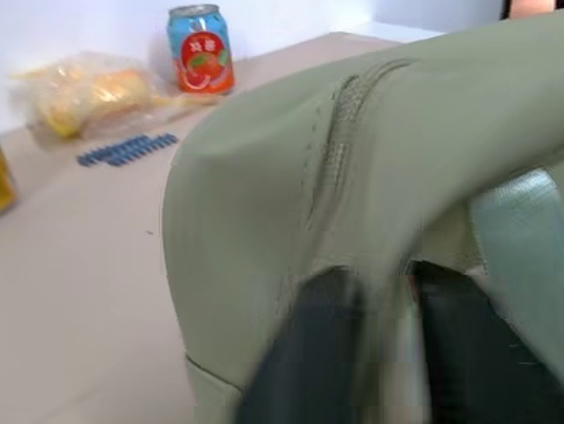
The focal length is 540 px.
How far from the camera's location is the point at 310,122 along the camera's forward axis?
4.80 inches

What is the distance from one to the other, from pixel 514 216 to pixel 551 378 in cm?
4.1

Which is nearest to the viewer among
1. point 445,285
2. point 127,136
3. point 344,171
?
point 445,285

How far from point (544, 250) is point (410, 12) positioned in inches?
35.69

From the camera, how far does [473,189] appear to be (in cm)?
9.6

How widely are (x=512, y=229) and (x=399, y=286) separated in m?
0.03

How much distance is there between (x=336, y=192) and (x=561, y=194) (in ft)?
0.15

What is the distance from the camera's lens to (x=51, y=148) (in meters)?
0.52

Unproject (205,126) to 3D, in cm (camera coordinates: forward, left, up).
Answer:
(14.3, 1.9, 2.2)

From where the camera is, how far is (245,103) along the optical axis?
0.14 meters

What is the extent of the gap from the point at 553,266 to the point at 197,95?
517mm

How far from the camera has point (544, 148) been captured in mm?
102

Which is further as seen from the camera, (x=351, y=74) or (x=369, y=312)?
(x=351, y=74)

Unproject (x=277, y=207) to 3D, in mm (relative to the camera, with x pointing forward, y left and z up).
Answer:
(126, 1, 1)

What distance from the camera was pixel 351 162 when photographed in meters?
0.11

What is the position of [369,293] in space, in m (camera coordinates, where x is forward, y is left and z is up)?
(0.094, -0.016, -0.014)

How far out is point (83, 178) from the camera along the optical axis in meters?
0.46

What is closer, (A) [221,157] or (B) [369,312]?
(B) [369,312]

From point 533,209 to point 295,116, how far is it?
2.21 inches

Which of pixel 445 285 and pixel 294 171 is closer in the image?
pixel 445 285

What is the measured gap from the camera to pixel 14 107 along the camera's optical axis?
0.56 m

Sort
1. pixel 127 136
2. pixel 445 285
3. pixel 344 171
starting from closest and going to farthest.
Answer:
pixel 445 285 → pixel 344 171 → pixel 127 136

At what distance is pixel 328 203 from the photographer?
11.7 centimetres
